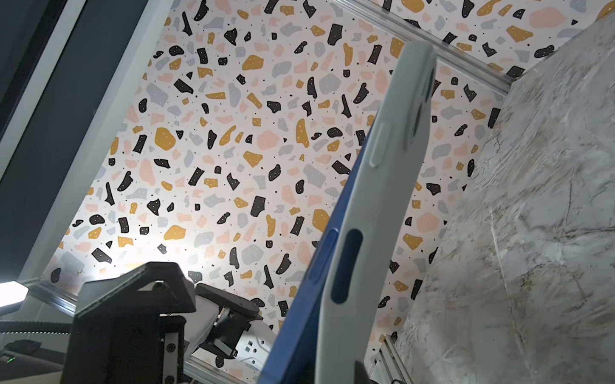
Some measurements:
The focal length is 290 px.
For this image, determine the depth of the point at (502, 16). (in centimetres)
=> 62.0 centimetres or so.
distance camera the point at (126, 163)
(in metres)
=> The camera is 0.881 metres from the point at (126, 163).
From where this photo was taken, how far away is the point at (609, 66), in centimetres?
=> 40.3 centimetres from the camera.
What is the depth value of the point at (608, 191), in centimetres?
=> Looks like 30.7 centimetres.
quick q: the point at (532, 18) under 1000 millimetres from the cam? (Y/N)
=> Y.
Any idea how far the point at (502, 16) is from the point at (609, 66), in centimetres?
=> approx 28.6 centimetres
